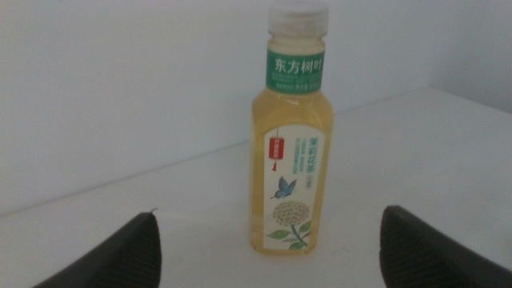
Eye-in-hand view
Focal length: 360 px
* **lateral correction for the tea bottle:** right by 0.02 m
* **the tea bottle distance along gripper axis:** 0.14 m
